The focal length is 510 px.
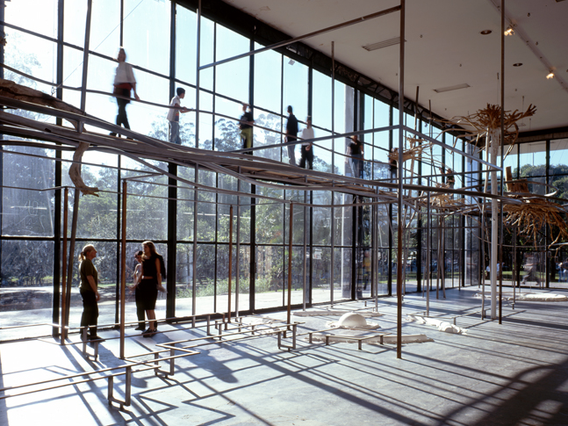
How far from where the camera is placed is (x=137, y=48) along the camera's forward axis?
30.2 ft

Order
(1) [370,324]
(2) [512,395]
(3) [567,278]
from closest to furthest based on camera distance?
1. (2) [512,395]
2. (1) [370,324]
3. (3) [567,278]

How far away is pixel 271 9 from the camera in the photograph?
425 inches

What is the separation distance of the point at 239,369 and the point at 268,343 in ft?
5.47

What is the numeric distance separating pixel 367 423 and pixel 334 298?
9.69 m

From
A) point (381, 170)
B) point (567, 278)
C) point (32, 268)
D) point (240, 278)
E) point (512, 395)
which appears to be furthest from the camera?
point (567, 278)

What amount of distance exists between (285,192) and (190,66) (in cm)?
382

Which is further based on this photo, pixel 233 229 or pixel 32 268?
pixel 233 229

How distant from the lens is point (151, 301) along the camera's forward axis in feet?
27.5

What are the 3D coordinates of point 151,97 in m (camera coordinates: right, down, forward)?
(-2.46, -2.13, 9.45)

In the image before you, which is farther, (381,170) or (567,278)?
(567,278)

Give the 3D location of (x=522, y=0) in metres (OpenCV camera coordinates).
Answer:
(4.76, -4.23, 10.09)

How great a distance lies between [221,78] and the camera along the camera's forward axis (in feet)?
35.3

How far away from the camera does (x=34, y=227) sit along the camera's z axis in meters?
7.91

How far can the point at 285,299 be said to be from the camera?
1269 cm

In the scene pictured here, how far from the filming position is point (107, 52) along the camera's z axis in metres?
8.73

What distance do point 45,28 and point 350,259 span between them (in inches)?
386

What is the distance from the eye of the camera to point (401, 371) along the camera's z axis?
21.0 feet

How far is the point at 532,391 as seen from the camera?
5.62 metres

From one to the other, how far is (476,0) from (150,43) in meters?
6.41

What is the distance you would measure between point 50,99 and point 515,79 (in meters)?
13.7

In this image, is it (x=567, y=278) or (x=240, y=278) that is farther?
(x=567, y=278)

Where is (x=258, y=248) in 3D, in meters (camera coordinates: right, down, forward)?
(-0.59, 0.81, 11.77)
